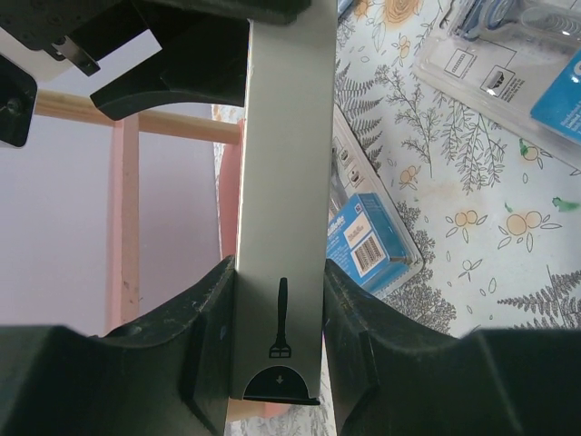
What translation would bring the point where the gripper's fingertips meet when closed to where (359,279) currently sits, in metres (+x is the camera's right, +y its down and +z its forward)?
(0.065, 0.031, 0.152)

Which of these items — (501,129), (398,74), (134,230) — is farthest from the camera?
(134,230)

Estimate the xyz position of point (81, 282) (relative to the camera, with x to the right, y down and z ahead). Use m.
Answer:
(-0.315, 0.095, 0.550)

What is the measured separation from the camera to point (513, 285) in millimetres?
214

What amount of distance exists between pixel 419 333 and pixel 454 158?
0.706 ft

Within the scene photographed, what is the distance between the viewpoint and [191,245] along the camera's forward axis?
64.3 cm

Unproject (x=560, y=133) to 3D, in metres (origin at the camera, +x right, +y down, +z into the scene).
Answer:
(0.140, -0.044, 0.177)

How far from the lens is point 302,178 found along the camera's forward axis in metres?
0.13

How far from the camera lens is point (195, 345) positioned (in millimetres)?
72

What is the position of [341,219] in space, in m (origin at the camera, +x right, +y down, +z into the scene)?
(0.053, -0.002, 0.323)

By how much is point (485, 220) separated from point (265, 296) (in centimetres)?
17.7

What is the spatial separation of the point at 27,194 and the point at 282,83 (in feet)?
1.87

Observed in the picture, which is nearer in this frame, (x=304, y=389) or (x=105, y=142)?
(x=304, y=389)

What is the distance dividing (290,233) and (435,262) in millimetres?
178

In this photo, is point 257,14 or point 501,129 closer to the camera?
point 257,14

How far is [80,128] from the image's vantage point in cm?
60.9

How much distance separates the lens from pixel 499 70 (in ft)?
0.74

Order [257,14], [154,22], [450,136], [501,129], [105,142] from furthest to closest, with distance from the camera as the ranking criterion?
[105,142], [450,136], [501,129], [154,22], [257,14]

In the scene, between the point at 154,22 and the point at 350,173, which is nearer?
the point at 154,22

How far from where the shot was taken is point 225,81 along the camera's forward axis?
7.54 inches

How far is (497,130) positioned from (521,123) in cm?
1.6

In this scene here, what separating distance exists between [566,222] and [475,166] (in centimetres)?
6.5

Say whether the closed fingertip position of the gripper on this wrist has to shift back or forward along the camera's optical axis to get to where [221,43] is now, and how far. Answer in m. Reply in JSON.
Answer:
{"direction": "forward", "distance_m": 0.046}

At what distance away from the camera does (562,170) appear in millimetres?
195

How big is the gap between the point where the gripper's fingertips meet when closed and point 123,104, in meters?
0.14

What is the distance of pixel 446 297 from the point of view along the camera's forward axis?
0.831ft

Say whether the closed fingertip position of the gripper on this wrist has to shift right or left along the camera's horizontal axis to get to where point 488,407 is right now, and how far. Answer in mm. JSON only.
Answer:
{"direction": "right", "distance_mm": 21}
